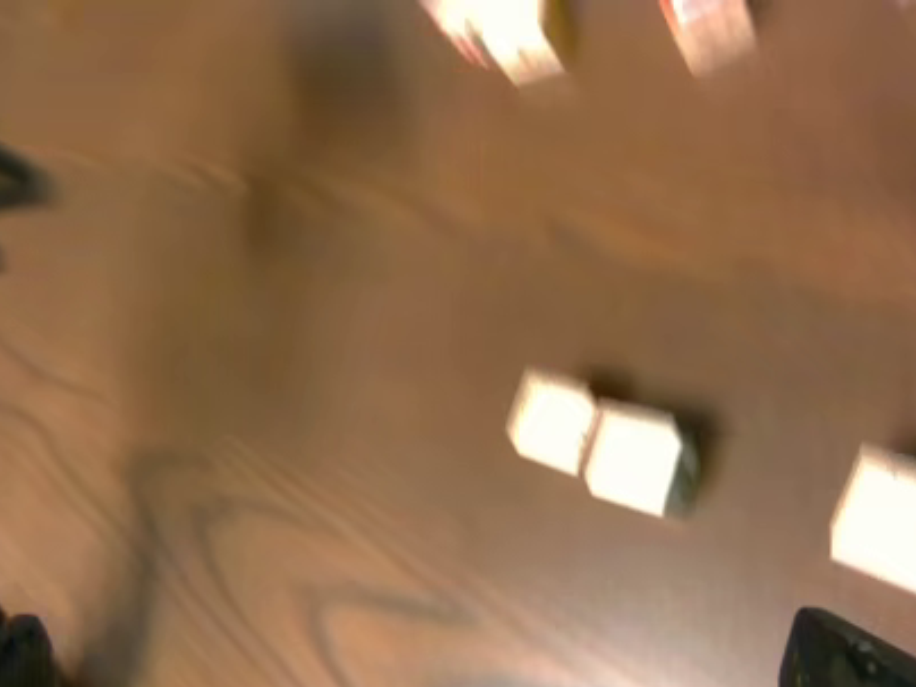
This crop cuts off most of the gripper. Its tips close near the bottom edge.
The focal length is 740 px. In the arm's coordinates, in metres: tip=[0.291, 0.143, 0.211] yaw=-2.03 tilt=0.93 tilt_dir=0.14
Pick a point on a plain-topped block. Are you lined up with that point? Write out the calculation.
Plain-topped block: pixel (905, 509)
Where the gripper would land, going straight down: (771, 649)
Offset right in the image: about 0.049 m
Offset up in the image: about 0.043 m
Image right, in the arm's axes = (cos(yaw), sin(yaw)) = (cos(-2.03), sin(-2.03)) = (-0.443, -0.896)
Image up, in the arm's axes = (-sin(yaw), cos(yaw)) = (0.896, -0.443)
Move = offset right * image right + offset up * image up = 0.049 * (-0.443, -0.896) + 0.043 * (0.896, -0.443) = (0.017, -0.063) m
New position = tip + move = (0.291, 0.143) + (0.017, -0.063) = (0.308, 0.080) m
Length of the move = sqrt(0.017^2 + (-0.063)^2) = 0.065 m
Lined up (within 0.02 m)? 0.065 >= 0.02, so no
